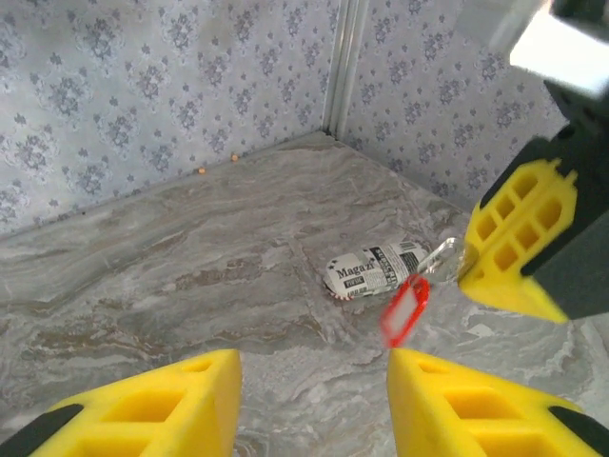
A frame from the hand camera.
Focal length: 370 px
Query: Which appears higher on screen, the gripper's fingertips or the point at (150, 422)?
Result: The gripper's fingertips.
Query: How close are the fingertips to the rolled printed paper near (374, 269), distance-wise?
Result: 404 millimeters.
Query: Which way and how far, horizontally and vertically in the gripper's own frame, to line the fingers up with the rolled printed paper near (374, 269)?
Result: Right 80 millimeters, then down 187 millimeters.
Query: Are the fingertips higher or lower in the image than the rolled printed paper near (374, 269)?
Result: Lower.
